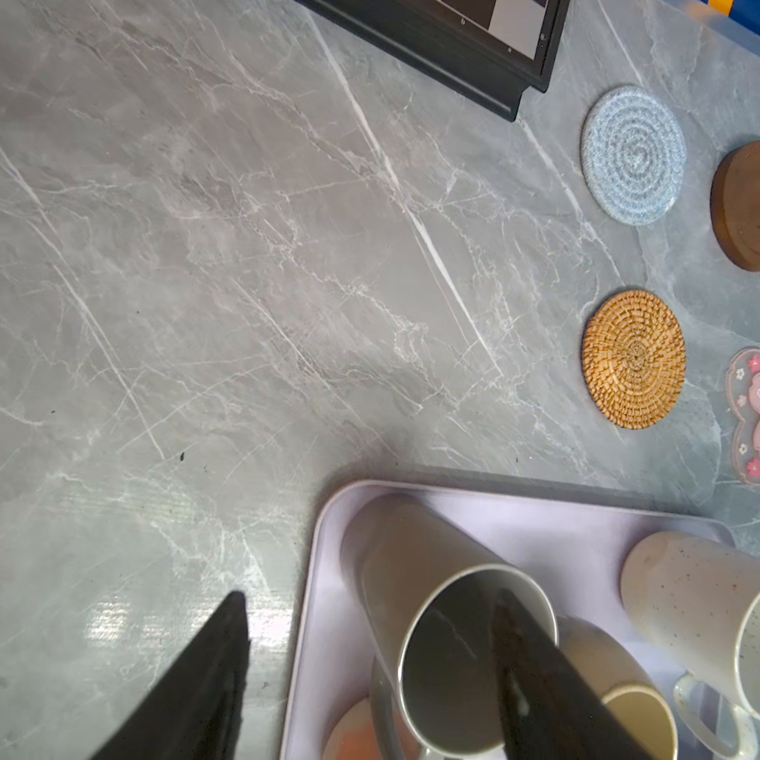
In order to align with the grey cup at [409, 558], should the arm translate left or right? Answer in a sentence.
I'd say right.
What distance separates the grey cup at [409, 558] from the camera? Tell me briefly.
Looks like 21.5 cm.
